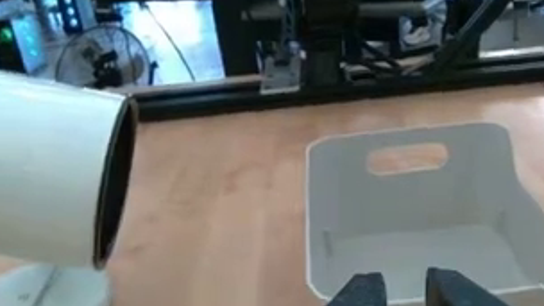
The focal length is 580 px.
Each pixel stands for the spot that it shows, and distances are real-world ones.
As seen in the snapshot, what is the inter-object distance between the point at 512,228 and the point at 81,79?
12.138ft

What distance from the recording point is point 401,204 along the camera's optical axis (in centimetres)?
41.4

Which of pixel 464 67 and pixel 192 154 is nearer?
pixel 192 154

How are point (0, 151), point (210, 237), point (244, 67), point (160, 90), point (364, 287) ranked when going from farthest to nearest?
point (244, 67)
point (160, 90)
point (210, 237)
point (0, 151)
point (364, 287)

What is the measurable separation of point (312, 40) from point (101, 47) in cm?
326.6

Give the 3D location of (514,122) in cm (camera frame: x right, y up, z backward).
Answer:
(26.2, 3.3, -60.1)

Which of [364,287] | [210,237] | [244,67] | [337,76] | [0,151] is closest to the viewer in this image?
[364,287]

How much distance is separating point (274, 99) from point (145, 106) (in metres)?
0.166

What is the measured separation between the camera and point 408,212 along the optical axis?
0.415m

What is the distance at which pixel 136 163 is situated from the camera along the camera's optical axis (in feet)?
2.095

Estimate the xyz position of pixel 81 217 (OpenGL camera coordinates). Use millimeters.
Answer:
(-99, -34, -318)

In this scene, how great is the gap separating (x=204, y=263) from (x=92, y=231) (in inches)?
4.89

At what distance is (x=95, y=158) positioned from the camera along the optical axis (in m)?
0.319

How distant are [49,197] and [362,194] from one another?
204 millimetres

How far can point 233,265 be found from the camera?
42.1cm

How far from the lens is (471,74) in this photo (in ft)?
2.406

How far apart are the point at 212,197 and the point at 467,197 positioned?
233 millimetres

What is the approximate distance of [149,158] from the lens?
0.651m

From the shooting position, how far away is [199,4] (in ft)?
4.011

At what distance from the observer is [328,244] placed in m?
0.410

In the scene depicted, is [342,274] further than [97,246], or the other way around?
[342,274]

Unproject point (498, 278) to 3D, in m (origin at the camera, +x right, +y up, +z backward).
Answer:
(0.145, -0.080, -0.353)

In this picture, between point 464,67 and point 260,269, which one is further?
point 464,67
